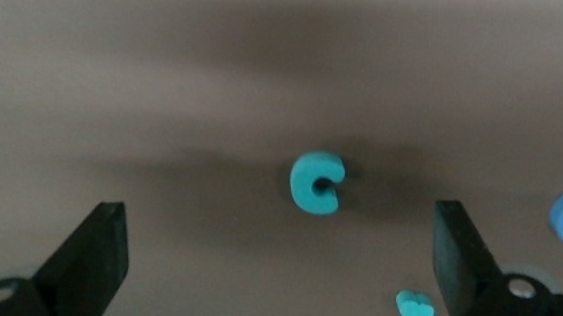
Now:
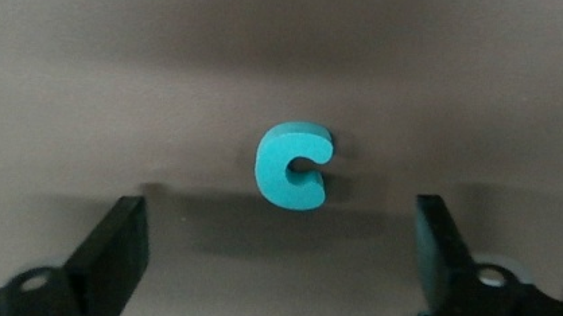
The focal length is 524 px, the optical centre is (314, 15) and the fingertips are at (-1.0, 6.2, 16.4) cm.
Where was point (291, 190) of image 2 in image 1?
[315, 199]
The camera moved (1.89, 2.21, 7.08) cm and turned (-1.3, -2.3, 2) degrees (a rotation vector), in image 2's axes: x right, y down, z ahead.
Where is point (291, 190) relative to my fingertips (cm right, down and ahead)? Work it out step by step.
In image 1: (315, 199)
Lens distortion: small
Corrected for the turn = (315, 199) rotated by (1.3, 2.3, -2) degrees = (342, 185)
Shift in x = 342 - 291 = 51 px
Pixels from centre = 342 - 314 = 28 px
Depth = (focal length * move right - pixels from centre * move ahead) / shift = (524 * 1.89 - 28 * 7.08) / 51 = (990.36 - 198.24) / 51 = 792.12 / 51 = 15.5 cm
Right of the camera = (x - centre x) * depth / focal length = (291 - 314) * 15.5 / 524 = -0.7 cm
Down from the camera = (y - centre y) * depth / focal length = (190 - 15) * 15.5 / 524 = 5.2 cm
From the fingertips = (right, down, depth) - fingertips = (-0.7, 5.2, 15.5) - (-1.0, 6.2, 16.4) = (0.3, -1.0, -0.9) cm
Would closing now pinch that exact spot? maybe
